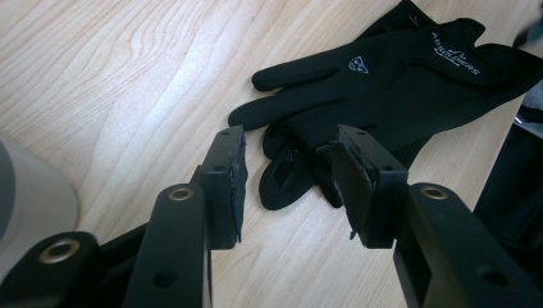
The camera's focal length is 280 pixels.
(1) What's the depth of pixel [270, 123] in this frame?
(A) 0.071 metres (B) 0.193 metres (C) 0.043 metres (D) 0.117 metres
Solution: B
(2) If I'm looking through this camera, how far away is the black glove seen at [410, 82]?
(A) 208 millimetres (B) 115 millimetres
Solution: A
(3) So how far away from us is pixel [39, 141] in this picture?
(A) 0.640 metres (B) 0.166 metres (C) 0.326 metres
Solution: B
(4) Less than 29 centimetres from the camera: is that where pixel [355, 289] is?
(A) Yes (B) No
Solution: A
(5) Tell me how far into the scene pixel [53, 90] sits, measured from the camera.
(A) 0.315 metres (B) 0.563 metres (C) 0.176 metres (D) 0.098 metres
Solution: C
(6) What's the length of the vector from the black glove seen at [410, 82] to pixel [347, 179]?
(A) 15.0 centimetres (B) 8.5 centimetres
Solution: A
